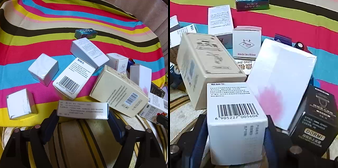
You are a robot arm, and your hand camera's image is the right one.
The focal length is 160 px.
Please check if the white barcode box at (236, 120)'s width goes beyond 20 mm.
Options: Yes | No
Yes
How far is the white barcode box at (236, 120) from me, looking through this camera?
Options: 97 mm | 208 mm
97 mm
